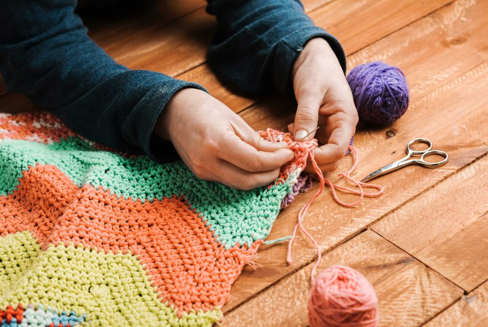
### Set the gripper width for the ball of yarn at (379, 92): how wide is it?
68 millimetres

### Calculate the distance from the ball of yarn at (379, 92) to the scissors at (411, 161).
81 millimetres

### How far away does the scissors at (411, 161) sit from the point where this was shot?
736 millimetres

